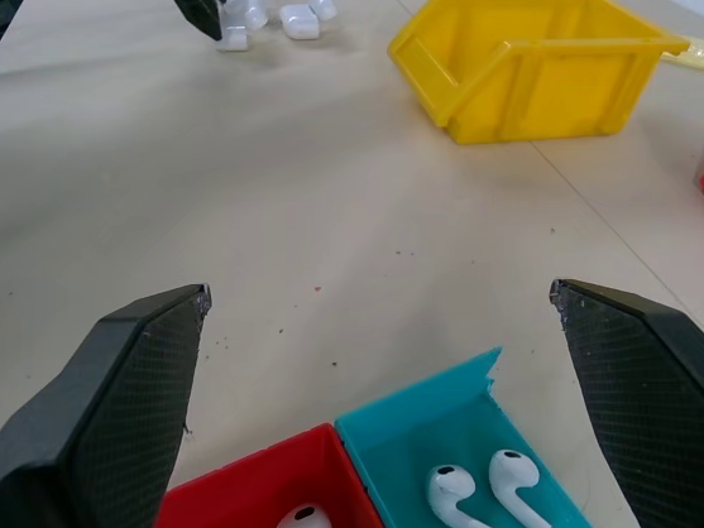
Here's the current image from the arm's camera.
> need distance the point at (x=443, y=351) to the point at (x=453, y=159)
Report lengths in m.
around 0.176 m
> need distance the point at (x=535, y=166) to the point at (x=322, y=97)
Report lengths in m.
around 0.183 m
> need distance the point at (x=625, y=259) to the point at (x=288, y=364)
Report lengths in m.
around 0.216 m
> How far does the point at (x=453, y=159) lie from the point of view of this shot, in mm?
around 368 mm
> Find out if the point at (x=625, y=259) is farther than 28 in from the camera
no
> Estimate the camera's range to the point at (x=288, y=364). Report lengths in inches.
around 9.2 in
